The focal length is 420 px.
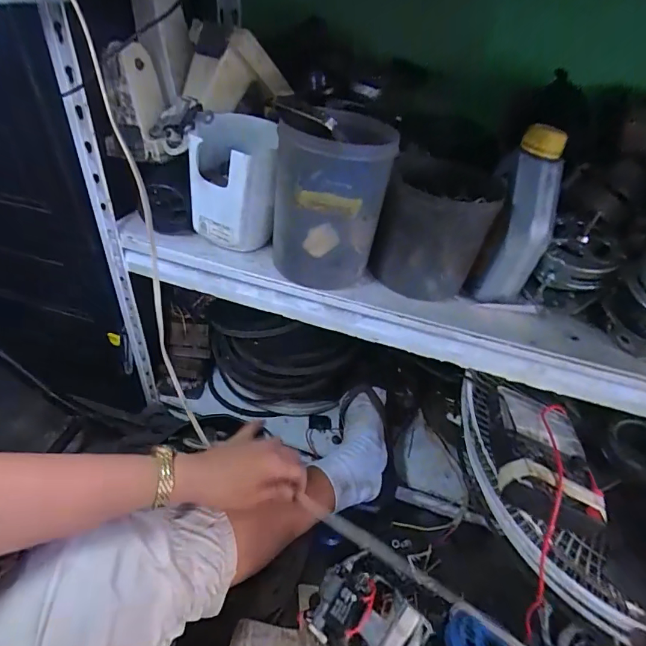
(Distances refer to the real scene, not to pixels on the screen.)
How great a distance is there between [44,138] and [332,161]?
1.251 feet

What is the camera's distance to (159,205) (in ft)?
1.877

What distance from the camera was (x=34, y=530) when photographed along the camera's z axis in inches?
12.83

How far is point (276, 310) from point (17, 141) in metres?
0.408

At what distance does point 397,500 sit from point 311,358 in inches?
11.19

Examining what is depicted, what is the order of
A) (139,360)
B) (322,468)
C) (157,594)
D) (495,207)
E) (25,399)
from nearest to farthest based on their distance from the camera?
(157,594) → (495,207) → (322,468) → (139,360) → (25,399)

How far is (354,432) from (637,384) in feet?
1.273

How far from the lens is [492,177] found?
0.528m

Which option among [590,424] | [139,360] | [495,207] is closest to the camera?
[495,207]

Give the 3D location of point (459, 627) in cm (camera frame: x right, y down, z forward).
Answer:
(18.2, 40.7, 56.3)

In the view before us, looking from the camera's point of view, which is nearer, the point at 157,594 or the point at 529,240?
the point at 157,594

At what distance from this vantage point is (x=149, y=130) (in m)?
0.560

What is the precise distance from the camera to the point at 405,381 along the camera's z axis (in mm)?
799

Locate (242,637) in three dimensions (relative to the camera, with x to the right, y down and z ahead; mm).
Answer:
(-88, 343, 459)

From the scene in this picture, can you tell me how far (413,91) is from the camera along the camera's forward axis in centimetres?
68.8

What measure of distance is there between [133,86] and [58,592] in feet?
1.850

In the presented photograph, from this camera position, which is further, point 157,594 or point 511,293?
point 511,293

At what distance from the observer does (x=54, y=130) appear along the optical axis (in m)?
0.510

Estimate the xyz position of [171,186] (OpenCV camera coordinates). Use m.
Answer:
(-0.195, -0.176, 0.542)

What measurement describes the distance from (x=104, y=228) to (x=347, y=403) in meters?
0.464

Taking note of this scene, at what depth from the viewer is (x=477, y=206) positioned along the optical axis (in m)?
0.457

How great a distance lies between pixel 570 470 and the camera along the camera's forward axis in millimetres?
444

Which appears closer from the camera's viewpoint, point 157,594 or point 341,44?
point 157,594
